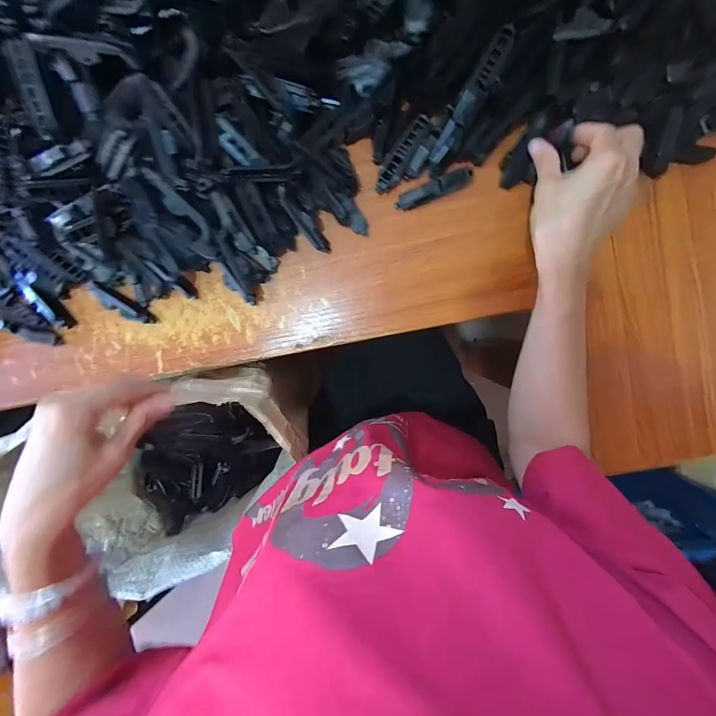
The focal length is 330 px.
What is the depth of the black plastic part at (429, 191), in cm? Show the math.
Endpoints: (395, 205), (472, 172)
Real span ≈ 8.6 cm
Span in the image = √((472 - 395)² + (205 - 172)²) = 84 px
Depth = focal length · real span / span in the image = 330 · 8.6 / 84 = 33.8 cm
